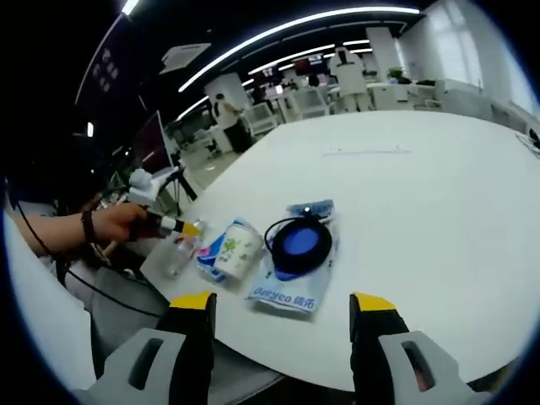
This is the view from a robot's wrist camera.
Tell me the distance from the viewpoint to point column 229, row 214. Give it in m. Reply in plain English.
As far as I can tell, point column 229, row 214 is 0.478 metres from the camera.
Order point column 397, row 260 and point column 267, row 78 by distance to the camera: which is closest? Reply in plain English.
Of point column 397, row 260 and point column 267, row 78, the lower depth value goes to point column 397, row 260.
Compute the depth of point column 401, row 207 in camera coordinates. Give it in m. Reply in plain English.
The photo places point column 401, row 207 at a depth of 0.284 metres.
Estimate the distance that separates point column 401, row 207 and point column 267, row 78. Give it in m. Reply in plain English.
A straight line from point column 401, row 207 to point column 267, row 78 would be 3.734 metres long.
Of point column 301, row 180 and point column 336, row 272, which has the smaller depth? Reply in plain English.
For point column 301, row 180 versus point column 336, row 272, closer to the camera is point column 336, row 272.
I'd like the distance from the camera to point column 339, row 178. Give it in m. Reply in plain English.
The depth at point column 339, row 178 is 0.426 metres.
